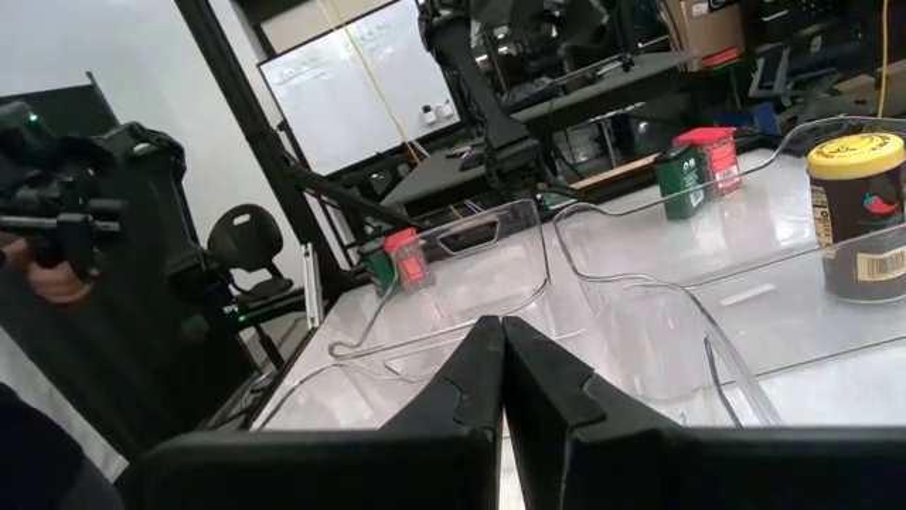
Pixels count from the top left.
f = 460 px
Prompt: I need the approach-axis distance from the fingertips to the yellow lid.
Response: approx. 18.8 cm

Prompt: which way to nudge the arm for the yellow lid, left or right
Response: right

